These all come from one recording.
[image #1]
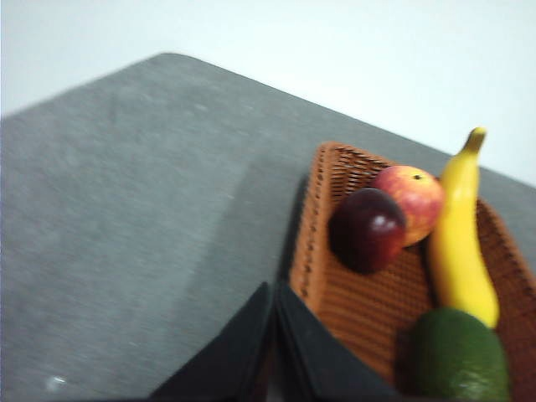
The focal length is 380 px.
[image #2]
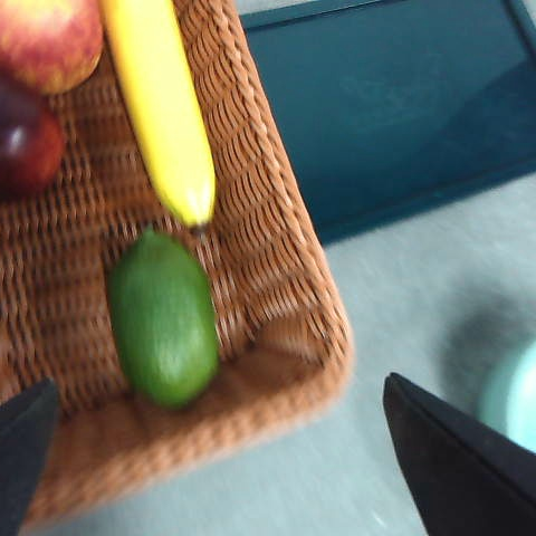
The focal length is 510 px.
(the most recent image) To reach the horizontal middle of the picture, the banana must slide right.
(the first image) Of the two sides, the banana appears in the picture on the right.
